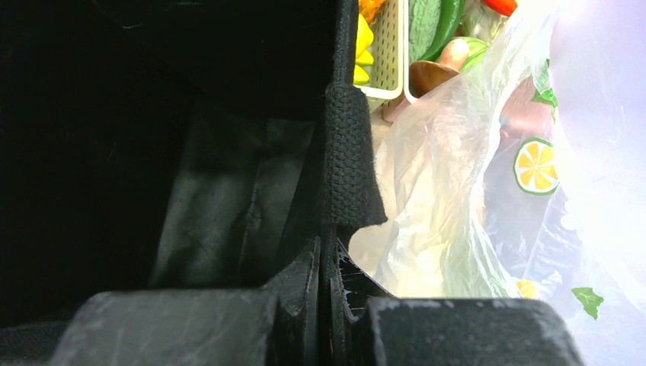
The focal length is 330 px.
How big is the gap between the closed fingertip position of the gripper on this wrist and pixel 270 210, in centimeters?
25.4

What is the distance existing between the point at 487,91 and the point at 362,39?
0.708ft

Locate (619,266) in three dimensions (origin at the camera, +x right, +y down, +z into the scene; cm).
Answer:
(25.4, 6.9, 28.6)

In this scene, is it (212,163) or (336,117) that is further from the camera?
(212,163)

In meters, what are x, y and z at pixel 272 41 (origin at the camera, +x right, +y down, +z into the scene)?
(-0.044, -0.112, 0.253)

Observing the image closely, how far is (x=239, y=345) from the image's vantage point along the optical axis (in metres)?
0.031

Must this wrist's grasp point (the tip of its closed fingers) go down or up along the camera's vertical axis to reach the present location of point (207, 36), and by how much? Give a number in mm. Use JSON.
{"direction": "up", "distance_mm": 144}

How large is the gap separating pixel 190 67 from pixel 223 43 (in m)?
0.061

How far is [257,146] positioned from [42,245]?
0.230 meters

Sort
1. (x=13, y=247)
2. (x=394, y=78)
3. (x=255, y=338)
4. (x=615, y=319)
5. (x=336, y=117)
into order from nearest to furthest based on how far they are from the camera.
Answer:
(x=255, y=338), (x=336, y=117), (x=13, y=247), (x=615, y=319), (x=394, y=78)

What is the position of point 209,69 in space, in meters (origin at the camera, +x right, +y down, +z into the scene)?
(-0.111, -0.110, 0.307)

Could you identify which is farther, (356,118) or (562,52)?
(562,52)

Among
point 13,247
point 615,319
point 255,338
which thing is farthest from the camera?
point 615,319

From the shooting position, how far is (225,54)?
27.9 cm

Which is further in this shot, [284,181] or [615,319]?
[284,181]

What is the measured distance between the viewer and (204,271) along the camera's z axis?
0.368 meters

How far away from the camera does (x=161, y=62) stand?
302 mm

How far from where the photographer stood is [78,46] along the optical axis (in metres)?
0.230

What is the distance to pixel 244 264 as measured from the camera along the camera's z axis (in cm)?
37.6

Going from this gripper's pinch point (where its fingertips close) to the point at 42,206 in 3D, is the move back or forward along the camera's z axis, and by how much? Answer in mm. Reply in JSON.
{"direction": "forward", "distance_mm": 79}

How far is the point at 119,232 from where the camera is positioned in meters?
0.297

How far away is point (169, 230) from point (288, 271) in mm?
315

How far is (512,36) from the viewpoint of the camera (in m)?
0.235

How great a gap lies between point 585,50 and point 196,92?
0.453 meters

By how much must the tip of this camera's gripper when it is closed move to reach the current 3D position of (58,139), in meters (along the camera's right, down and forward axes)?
(-0.190, -0.060, 0.083)

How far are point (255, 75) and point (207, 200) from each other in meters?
0.156

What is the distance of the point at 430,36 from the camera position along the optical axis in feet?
1.369
